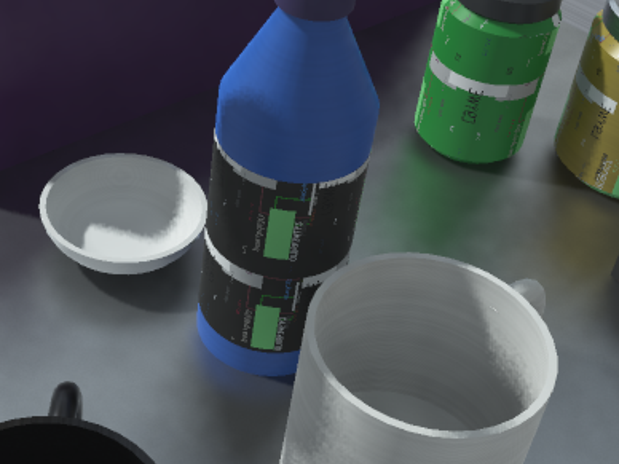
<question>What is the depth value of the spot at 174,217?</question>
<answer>57.7 centimetres</answer>
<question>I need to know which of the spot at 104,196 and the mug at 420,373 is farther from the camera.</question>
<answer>the spot at 104,196</answer>
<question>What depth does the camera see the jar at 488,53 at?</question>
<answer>60.2 centimetres</answer>
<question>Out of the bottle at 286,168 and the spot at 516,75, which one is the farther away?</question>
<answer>the spot at 516,75</answer>
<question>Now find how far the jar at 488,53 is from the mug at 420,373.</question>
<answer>18.5 centimetres</answer>
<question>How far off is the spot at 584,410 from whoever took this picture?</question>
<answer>52.8 centimetres</answer>
